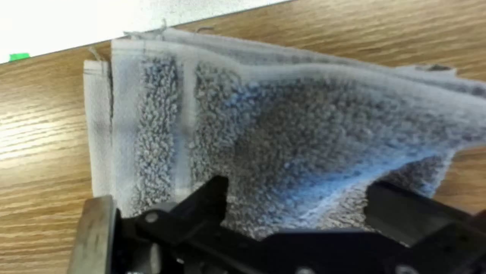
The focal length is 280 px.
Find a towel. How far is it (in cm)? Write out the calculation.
Location: (301, 122)
Edges: (86, 116), (448, 165)
Size in the image = √((448 - 86)² + (165 - 116)²) = 365 px
Actual size ≈ 19.0 cm
Distance = focal length × actual size / size in the image = 280 × 19.0 / 365 = 14.6 cm
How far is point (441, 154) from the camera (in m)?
0.134
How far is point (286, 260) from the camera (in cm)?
7.3
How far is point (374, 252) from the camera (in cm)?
8.5
